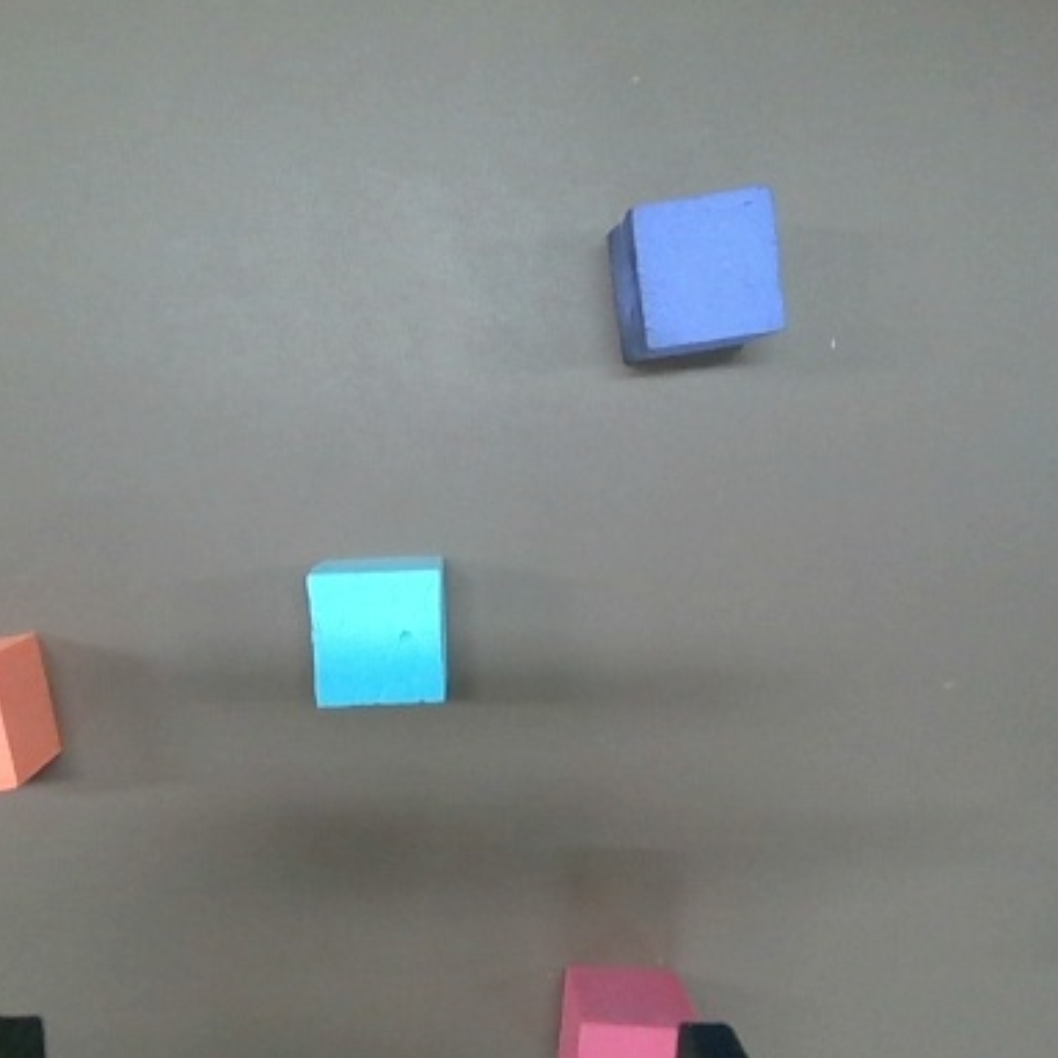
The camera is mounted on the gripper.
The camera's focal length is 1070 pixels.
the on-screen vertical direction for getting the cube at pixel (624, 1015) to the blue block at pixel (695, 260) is up
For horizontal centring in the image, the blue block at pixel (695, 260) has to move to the left.
